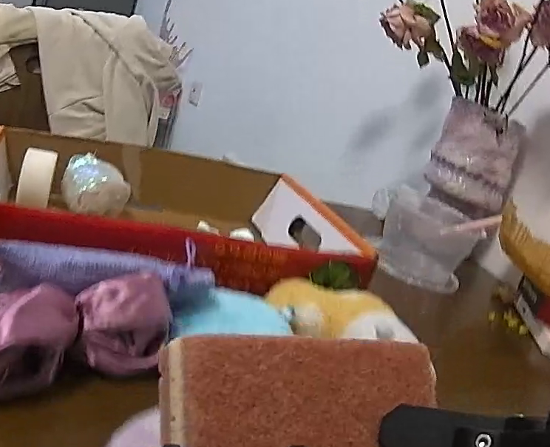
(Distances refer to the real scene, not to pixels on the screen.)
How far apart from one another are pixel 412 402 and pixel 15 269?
228 millimetres

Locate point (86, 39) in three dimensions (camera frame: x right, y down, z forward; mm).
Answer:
(-397, -414, 1113)

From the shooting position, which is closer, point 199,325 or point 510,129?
point 199,325

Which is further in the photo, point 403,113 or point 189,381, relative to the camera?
point 403,113

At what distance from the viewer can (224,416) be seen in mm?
153

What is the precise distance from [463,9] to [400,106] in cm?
24.7

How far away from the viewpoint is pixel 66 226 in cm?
35.6

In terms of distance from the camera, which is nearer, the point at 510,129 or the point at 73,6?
the point at 510,129

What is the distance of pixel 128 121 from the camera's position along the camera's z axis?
1.167 metres

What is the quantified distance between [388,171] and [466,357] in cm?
64.7

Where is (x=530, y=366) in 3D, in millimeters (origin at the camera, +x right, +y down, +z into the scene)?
(283, 146, 546)

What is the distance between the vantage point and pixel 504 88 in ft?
2.690

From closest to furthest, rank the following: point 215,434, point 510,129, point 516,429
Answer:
point 516,429
point 215,434
point 510,129

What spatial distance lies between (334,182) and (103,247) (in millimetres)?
936

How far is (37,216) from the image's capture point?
347 millimetres

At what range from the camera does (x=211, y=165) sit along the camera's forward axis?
622 millimetres

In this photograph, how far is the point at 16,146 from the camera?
1.742ft

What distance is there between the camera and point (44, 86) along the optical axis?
1087mm

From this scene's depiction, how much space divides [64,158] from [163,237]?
23.1 centimetres

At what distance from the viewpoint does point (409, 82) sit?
3.561 ft

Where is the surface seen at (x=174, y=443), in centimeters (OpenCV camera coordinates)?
(-2.9, 6.2, 14.6)

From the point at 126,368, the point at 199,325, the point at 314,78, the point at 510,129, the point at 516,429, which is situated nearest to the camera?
the point at 516,429

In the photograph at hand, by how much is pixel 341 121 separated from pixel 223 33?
2.666 feet
